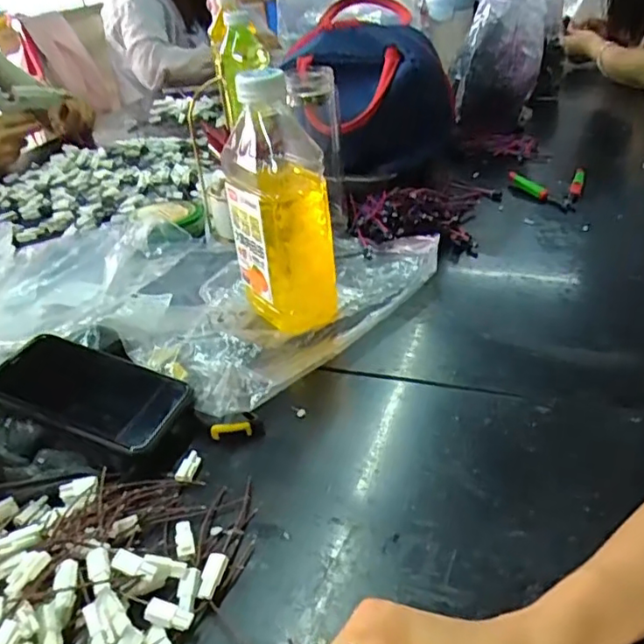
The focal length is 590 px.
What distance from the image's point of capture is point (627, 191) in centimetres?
78.7

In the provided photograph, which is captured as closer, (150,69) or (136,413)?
(136,413)

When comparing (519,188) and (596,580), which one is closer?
(596,580)

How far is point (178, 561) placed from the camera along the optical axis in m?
0.357

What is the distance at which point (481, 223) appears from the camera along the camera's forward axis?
0.725 metres

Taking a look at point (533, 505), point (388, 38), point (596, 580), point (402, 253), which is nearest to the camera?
point (596, 580)

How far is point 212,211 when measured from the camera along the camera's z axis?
2.472ft

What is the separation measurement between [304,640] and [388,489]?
11.3 centimetres

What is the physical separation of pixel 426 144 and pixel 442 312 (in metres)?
0.349

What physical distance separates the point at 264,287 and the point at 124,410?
0.171m

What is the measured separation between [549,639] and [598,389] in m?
0.256

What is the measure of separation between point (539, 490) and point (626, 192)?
54.8 cm

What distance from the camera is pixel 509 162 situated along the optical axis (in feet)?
2.927

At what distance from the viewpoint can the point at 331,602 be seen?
33.8 centimetres

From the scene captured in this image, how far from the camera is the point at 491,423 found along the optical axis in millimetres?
443

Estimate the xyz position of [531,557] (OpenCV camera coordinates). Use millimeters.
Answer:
(123, 138, 346)

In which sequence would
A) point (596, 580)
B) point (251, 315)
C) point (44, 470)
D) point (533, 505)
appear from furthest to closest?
point (251, 315) → point (44, 470) → point (533, 505) → point (596, 580)

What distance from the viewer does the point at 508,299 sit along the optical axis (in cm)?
58.3

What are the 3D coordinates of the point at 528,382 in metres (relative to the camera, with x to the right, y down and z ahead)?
(0.168, 0.049, 0.480)

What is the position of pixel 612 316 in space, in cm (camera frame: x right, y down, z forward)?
(26.8, -0.5, 54.5)

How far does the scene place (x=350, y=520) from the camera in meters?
0.384

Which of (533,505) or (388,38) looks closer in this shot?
(533,505)

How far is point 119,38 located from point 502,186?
1.475 metres
